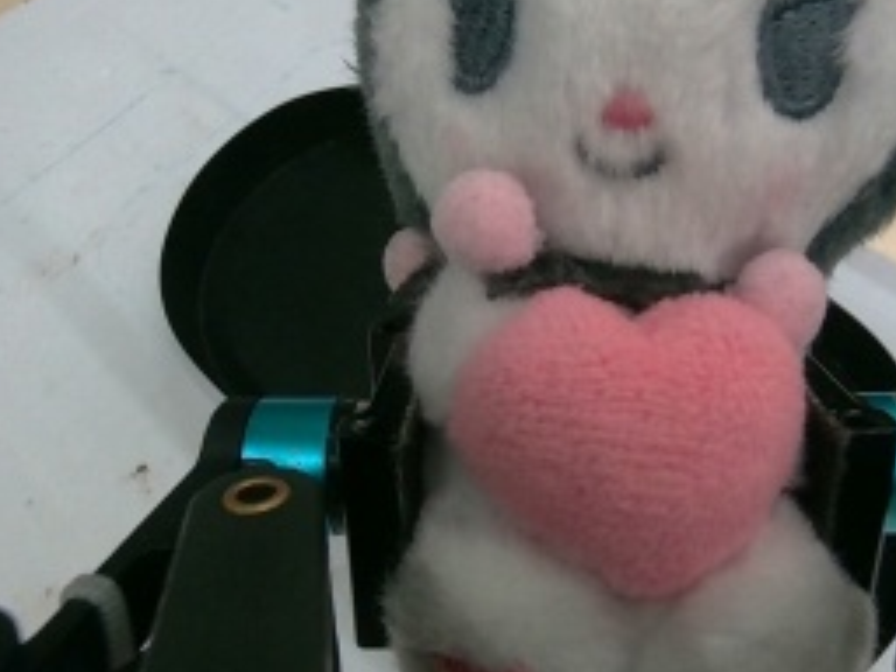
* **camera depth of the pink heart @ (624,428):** 0.06 m
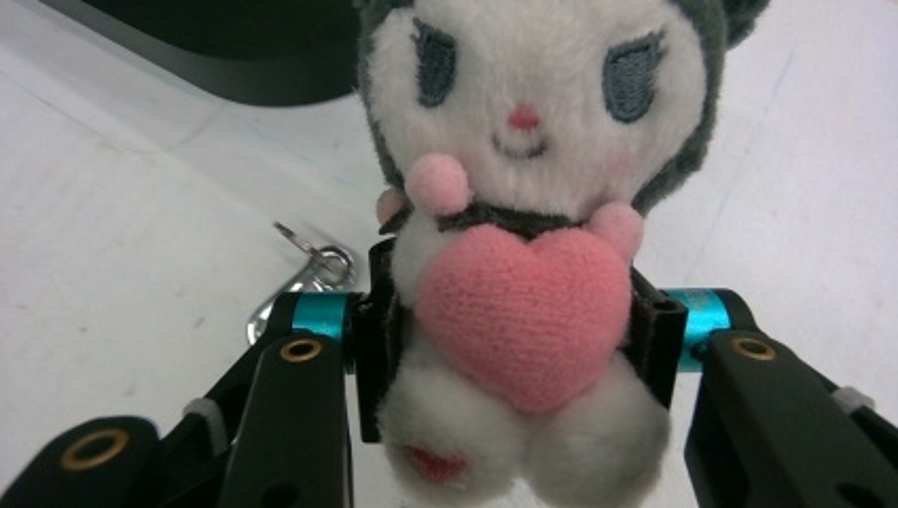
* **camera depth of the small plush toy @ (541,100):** 0.06 m
